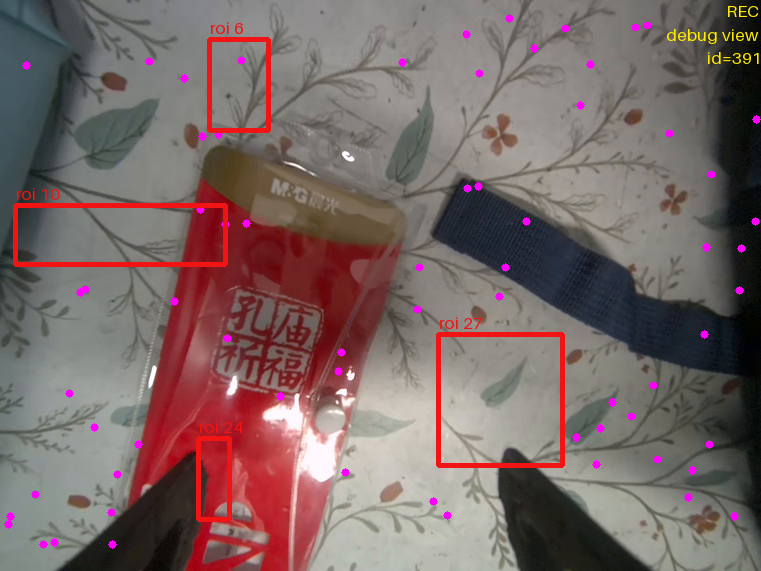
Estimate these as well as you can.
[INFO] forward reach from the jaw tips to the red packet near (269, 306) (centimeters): 5
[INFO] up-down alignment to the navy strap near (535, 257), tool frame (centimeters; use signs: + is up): +4
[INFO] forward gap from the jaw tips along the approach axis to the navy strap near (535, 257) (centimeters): 6
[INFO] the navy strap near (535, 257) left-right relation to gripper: right
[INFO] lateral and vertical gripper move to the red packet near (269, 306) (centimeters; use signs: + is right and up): (-3, +3)
